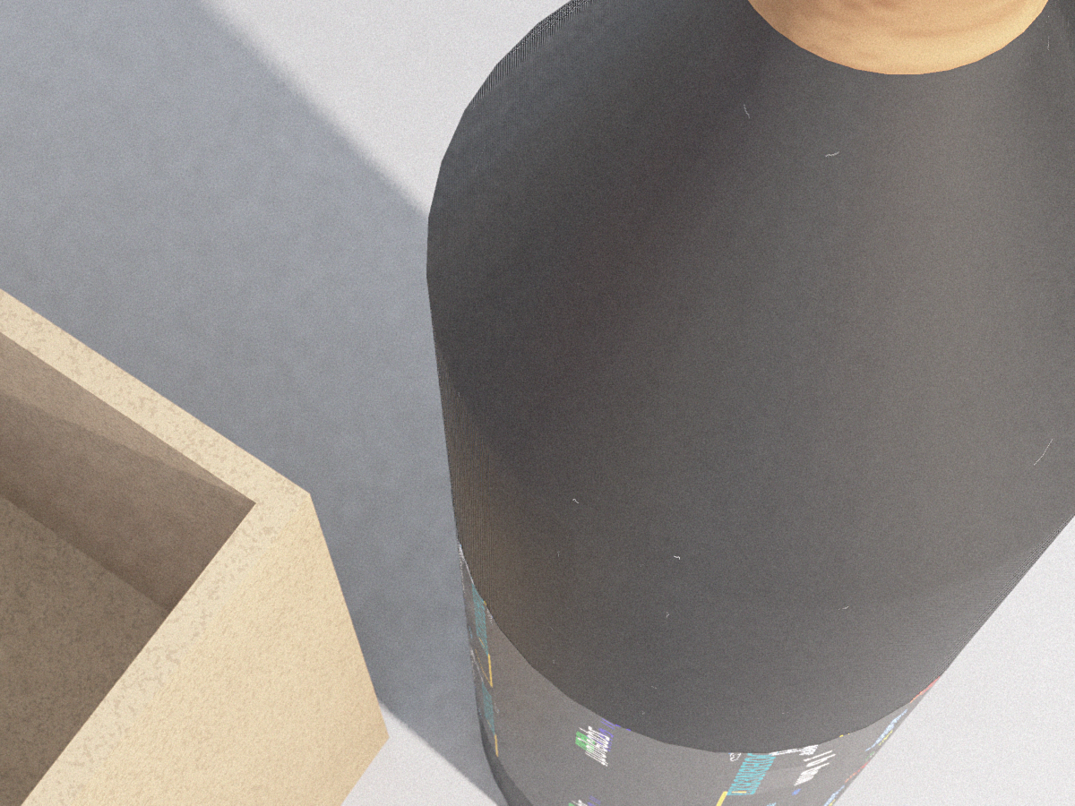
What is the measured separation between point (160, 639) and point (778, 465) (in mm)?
112

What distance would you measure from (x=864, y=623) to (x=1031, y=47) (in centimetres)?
7.4

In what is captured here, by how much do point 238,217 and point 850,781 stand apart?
0.731ft

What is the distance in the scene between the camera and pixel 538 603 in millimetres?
249

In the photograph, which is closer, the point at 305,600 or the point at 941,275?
the point at 941,275

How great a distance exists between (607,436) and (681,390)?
12 mm

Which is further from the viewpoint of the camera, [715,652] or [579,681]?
[579,681]

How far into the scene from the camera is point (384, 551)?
1.482 feet

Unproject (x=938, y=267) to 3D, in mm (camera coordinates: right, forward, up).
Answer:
(38, 178, 13)

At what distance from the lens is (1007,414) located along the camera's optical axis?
194 mm

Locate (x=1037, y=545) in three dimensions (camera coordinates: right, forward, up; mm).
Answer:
(56, 212, -16)

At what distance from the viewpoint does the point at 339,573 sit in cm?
45.0

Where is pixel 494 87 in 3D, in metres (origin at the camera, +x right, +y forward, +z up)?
(-0.005, 0.222, 0.037)

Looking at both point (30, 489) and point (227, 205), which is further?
point (227, 205)

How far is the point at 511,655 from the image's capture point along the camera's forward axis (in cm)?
29.1

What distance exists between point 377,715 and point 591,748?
11.6 cm

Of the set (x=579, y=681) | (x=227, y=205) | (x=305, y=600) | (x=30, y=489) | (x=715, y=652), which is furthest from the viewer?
(x=227, y=205)

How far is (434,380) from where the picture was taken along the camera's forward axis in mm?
469

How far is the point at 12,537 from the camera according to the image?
45.0 cm

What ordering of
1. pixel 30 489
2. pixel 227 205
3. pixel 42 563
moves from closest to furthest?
pixel 30 489 < pixel 42 563 < pixel 227 205

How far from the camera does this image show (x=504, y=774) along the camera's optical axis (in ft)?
1.31

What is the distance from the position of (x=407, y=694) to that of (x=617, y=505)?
0.802 ft

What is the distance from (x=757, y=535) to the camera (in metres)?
0.20
